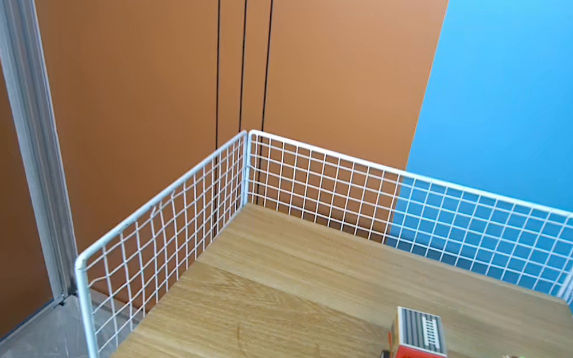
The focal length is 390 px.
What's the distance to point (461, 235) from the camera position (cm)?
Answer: 48.9 centimeters
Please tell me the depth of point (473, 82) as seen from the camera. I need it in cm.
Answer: 41.8 centimeters
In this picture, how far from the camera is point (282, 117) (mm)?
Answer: 526 millimeters
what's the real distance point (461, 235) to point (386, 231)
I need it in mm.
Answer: 97 millimeters
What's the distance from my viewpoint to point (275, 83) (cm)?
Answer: 51.1 centimeters
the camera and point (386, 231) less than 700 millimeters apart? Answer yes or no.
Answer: yes
